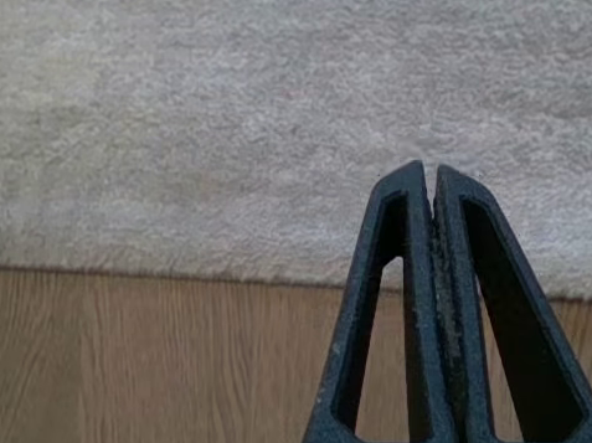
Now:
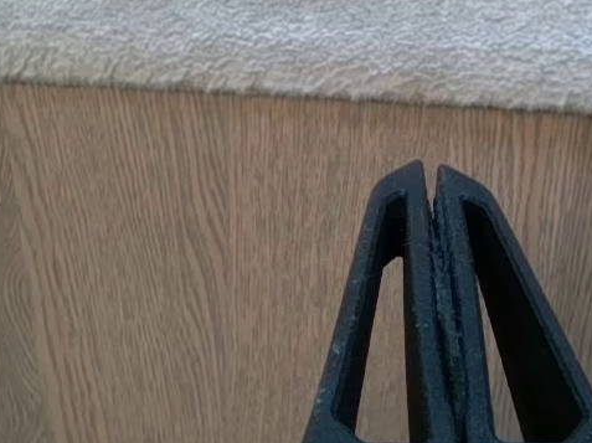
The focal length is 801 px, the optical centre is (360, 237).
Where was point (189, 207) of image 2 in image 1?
[219, 376]
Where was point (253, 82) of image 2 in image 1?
[277, 272]
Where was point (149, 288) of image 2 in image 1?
out of view
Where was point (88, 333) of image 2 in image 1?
out of view
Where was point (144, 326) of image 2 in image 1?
out of view
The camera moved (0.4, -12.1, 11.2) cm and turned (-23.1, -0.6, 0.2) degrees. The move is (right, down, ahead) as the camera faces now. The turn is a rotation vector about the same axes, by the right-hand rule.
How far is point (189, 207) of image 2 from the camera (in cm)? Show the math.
In image 1: (219, 376)
Lens distortion: small
Corrected for the turn = (219, 376) rotated by (23.1, 0.6, -0.2) degrees = (226, 49)
Disparity in y = 49 - 207 = -158 px
Pixels from centre = 49 - 237 = -188 px
Depth = (focal length * move down - pixels from centre * move ahead) / disparity = (801 * (-12.1) - (-188) * 11.2) / (-158) = (-9692.1 - (-2105.6)) / (-158) = -7586.5 / (-158) = 48.0 cm
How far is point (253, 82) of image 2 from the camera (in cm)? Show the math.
In image 1: (277, 272)
Lens distortion: small
Corrected for the turn = (277, 272) rotated by (23.1, 0.6, -0.2) degrees = (280, -64)
Disparity in y = -64 - 82 = -146 px
Pixels from centre = -64 - 237 = -301 px
Depth = (focal length * move down - pixels from centre * move ahead) / disparity = (801 * (-12.1) - (-301) * 11.2) / (-146) = (-9692.1 - (-3371.2)) / (-146) = -6320.9 / (-146) = 43.3 cm
